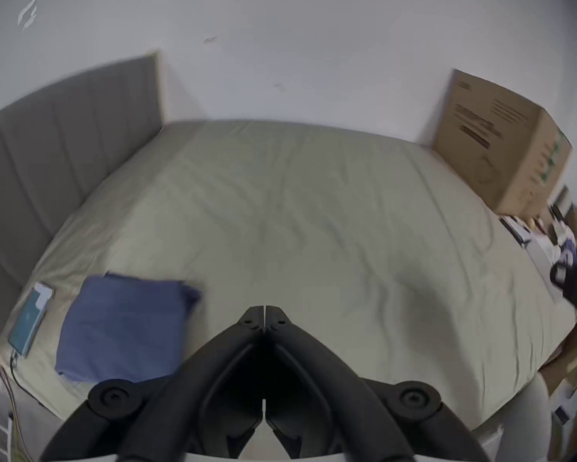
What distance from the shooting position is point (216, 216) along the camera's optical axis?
459mm

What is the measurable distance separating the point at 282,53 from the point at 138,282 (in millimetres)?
995

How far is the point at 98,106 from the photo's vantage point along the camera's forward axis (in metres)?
0.415

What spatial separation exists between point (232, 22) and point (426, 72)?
961mm

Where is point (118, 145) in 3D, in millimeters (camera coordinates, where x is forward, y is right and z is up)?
(566, -586, 292)

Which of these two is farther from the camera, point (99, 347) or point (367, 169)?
point (367, 169)

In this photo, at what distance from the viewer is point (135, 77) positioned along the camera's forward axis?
0.554 meters

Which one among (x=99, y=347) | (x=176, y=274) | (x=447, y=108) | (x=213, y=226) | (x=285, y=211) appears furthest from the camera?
(x=447, y=108)

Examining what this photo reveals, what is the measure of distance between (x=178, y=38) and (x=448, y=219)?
49.96 inches

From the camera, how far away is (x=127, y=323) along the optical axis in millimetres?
248

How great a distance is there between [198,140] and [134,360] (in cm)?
76.1

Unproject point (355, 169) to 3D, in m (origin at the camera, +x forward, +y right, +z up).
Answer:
(0.681, 0.223, 0.196)

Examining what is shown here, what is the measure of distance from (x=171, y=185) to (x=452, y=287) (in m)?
0.724

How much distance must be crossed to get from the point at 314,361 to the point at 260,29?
107.5cm

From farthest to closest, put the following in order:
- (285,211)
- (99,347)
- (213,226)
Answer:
(285,211)
(213,226)
(99,347)

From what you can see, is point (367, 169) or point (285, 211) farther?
point (367, 169)

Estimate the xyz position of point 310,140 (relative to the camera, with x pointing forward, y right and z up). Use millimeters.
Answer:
(817, 94, 353)

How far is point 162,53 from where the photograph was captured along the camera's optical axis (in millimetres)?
667

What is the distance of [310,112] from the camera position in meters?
0.951

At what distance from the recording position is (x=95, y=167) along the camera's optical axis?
47.5 centimetres

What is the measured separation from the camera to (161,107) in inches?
32.95

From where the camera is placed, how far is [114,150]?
1.808 ft

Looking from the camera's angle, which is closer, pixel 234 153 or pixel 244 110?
pixel 234 153
